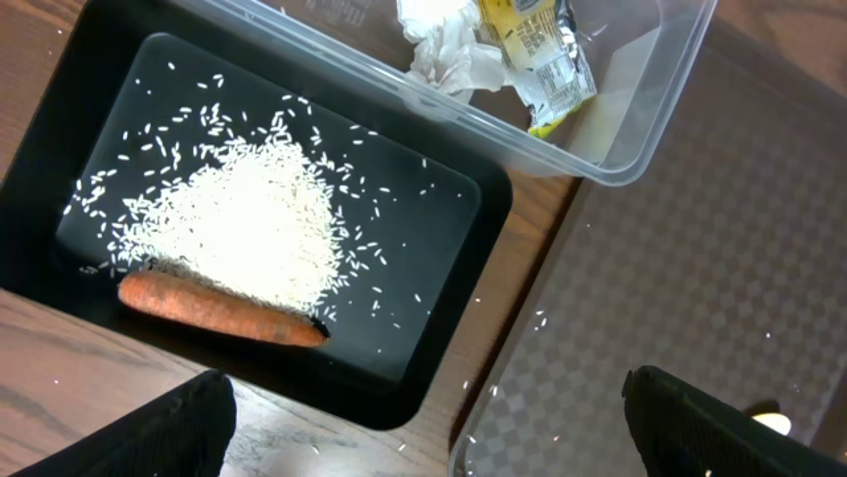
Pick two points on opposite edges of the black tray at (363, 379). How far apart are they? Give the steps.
True size ~ 27.7 cm
Edge pixels: (35, 117), (466, 299)
Apparent size = sqrt((466 - 35)**2 + (299 - 117)**2) = 468 px
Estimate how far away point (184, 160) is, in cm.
28.3
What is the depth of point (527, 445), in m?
0.32
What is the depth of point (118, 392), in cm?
28.6
